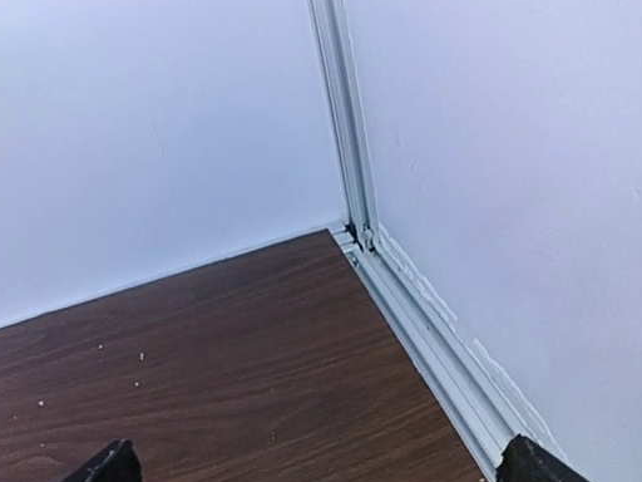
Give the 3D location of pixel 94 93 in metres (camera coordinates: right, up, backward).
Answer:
(-0.245, 0.161, -0.398)

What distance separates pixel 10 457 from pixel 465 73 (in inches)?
18.11

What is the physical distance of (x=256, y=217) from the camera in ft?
1.678

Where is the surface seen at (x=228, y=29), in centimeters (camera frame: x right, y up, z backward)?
(-9.8, 22.7, -41.1)

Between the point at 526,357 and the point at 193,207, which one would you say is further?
the point at 193,207

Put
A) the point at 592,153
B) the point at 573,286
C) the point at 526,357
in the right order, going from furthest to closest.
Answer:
the point at 526,357
the point at 573,286
the point at 592,153

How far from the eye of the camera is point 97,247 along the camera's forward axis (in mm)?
469

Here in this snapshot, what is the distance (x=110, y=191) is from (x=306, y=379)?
0.313 meters

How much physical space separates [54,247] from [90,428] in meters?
0.260

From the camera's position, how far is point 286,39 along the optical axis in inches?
16.95

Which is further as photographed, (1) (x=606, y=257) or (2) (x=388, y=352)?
(2) (x=388, y=352)

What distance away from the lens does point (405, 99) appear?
0.344 metres

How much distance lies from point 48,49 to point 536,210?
47.9 centimetres

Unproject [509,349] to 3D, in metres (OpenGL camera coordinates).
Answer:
(0.134, -0.077, -0.276)

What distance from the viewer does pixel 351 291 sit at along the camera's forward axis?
0.396m

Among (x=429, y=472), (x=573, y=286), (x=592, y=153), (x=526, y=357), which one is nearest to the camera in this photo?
(x=592, y=153)

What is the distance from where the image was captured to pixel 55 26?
0.355 m

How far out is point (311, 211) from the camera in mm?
527

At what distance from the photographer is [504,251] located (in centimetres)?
25.9

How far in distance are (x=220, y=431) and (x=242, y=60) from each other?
0.364m

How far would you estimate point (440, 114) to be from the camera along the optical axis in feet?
0.966

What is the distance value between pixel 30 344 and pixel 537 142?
1.702ft

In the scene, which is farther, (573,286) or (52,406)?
(52,406)
